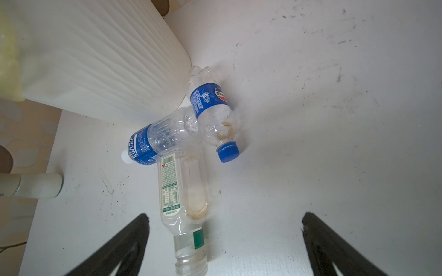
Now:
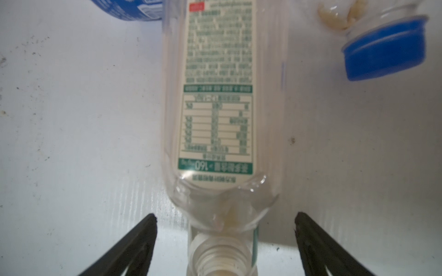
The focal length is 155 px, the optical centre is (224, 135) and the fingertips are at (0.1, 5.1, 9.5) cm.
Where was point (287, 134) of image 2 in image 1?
[216, 189]
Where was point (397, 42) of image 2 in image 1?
[228, 148]
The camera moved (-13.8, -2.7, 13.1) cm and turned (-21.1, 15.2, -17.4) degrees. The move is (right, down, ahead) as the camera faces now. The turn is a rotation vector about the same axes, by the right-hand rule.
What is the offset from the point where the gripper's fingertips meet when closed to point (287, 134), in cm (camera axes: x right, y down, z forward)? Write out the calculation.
In image 1: (216, 189)
Lens distortion: small
Corrected for the turn = (216, 189) rotated by (21.1, -15.2, 17.4) degrees = (167, 121)
Disparity in x = 167 − 287 = -120 px
Pixels from centre = 167 − 224 = -57 px
Depth = (focal length × move right − pixels from centre × move ahead) ÷ disparity = (155 × (-13.8) − (-57) × 13.1) ÷ (-120) = (-2139 − (-746.7)) ÷ (-120) = -1392.3 ÷ (-120) = 11.6 cm
Right of the camera = (x − centre x) × depth ÷ focal length = (287 − 224) × 11.6 ÷ 155 = 4.7 cm
Down from the camera = (y − centre y) × depth ÷ focal length = (134 − 135) × 11.6 ÷ 155 = -0.1 cm
Offset = (right, down, depth) − fingertips = (4.7, -0.1, 11.6) − (0.1, 5.1, 9.5) = (4.6, -5.2, 2.1) cm
If I closed now, would that point be between the fingertips? no
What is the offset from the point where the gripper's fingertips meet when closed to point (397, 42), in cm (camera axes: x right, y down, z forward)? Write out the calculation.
In image 1: (228, 148)
Lens distortion: small
Corrected for the turn = (228, 148) rotated by (21.1, -15.2, 17.4) degrees = (190, 84)
Disparity in x = 190 − 397 = -207 px
Pixels from centre = 190 − 224 = -34 px
Depth = (focal length × move right − pixels from centre × move ahead) ÷ disparity = (155 × (-13.8) − (-34) × 13.1) ÷ (-207) = (-2139 − (-445.4)) ÷ (-207) = -1693.6 ÷ (-207) = 8.2 cm
Right of the camera ≈ 9.2 cm
Down from the camera ≈ -4.6 cm
Offset = (right, down, depth) − fingertips = (9.2, -4.6, 8.2) − (0.1, 5.1, 9.5) = (9.1, -9.7, -1.3) cm
If I closed now, would that point be between the fingertips? no
